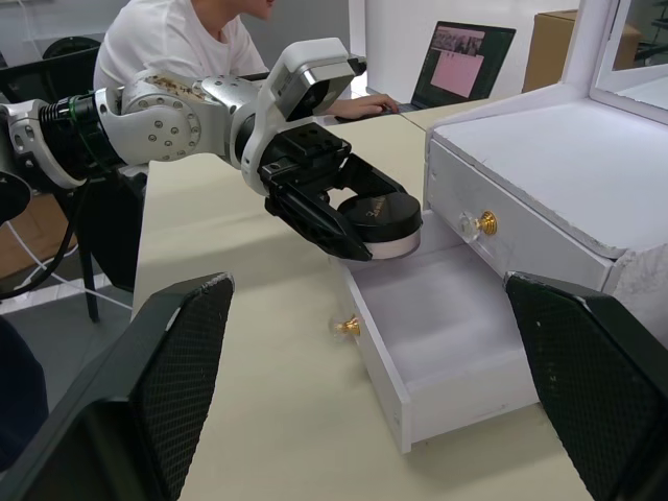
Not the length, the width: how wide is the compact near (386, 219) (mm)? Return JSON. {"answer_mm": 43}
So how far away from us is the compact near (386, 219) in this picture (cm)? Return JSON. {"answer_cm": 24.3}
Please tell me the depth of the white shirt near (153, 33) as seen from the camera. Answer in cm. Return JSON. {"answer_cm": 84.3}
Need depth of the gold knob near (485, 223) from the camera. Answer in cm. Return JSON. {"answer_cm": 23.1}
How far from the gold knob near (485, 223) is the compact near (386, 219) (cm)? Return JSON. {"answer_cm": 5.6}
